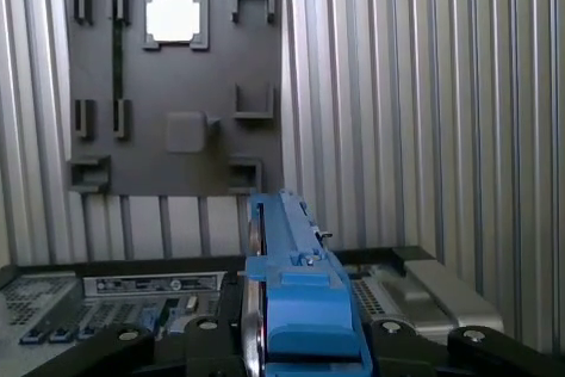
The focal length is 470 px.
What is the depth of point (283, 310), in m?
0.112
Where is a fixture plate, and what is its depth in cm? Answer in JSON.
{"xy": [175, 146], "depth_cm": 32.4}
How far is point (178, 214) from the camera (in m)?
0.470
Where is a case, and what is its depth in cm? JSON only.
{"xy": [45, 311], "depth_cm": 37.8}
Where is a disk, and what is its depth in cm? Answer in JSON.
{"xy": [299, 301], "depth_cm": 11.2}
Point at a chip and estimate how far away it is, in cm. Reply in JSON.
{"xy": [173, 17], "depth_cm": 44.1}
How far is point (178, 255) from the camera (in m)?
0.473
